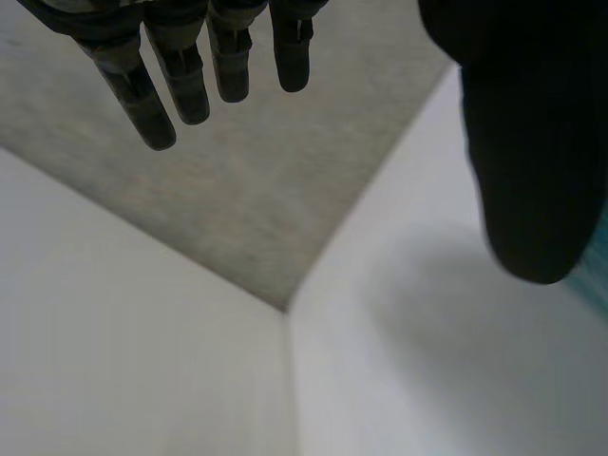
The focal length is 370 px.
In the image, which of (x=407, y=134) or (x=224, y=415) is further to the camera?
(x=407, y=134)

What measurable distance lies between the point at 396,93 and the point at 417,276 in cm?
31.3

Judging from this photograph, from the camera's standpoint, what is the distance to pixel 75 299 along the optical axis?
12.09 inches

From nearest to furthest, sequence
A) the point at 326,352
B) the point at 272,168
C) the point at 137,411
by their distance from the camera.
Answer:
the point at 137,411, the point at 326,352, the point at 272,168

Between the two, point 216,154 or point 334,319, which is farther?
point 216,154

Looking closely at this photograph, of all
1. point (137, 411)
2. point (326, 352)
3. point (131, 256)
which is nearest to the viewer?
point (137, 411)

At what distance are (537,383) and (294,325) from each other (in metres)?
0.345

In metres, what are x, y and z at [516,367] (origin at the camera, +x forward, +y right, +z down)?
(0.165, 0.094, 0.061)

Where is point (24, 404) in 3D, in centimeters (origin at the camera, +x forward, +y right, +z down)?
(21.2, -16.1, 9.9)

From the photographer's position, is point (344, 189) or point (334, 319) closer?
point (334, 319)

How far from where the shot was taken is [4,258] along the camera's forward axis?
0.303 m

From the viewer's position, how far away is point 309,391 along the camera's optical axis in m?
0.333

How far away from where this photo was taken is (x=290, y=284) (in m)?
0.551

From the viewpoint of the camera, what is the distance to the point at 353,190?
0.526 metres

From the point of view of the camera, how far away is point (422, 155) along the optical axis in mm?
412

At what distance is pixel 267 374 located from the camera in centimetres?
36.9

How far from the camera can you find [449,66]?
49.6 centimetres

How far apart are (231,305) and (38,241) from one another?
213 millimetres

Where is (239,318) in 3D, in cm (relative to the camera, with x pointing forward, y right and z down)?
(44.5, -7.8, 10.5)

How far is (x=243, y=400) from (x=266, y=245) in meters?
0.254

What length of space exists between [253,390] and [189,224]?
267 millimetres

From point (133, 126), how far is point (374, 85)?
1.057ft

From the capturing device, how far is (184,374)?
0.302m
